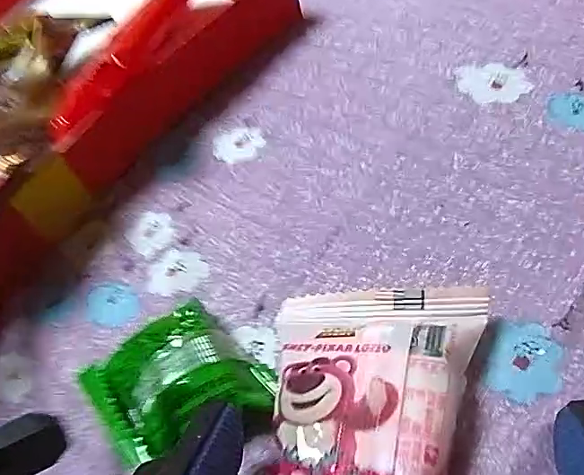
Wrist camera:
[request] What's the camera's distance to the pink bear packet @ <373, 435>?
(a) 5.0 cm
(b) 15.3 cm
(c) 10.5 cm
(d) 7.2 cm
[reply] c
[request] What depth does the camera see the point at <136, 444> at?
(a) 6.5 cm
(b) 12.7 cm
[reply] b
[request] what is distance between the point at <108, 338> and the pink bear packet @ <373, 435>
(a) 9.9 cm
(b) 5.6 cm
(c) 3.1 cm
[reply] a
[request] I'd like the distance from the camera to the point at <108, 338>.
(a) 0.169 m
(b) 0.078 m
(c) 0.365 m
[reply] a
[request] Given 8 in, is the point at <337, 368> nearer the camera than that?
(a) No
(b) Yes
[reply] b
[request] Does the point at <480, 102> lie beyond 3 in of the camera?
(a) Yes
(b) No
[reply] a
